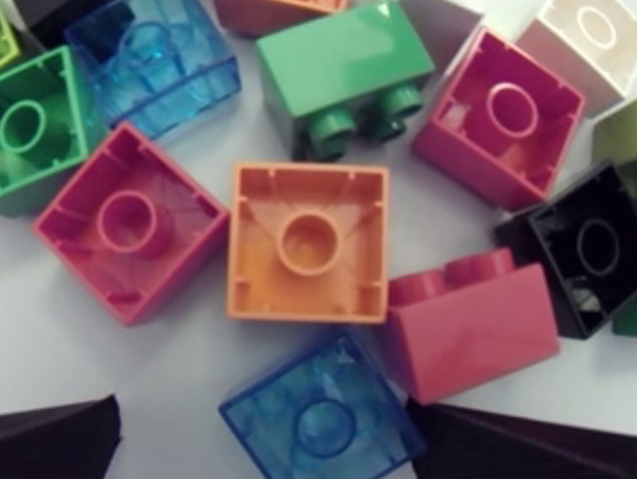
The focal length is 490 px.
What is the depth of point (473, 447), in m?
0.080
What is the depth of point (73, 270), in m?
0.096
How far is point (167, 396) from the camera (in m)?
0.118
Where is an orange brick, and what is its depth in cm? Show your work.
Position in the image: (311, 206)
Edges: (306, 319), (311, 165)
Size in pixels = √((311 - 306)² + (319 - 165)²) = 154 px
Actual size ≈ 3.1 cm
Distance = focal length × actual size / size in pixels = 490 × 3.1 / 154 = 9.9 cm
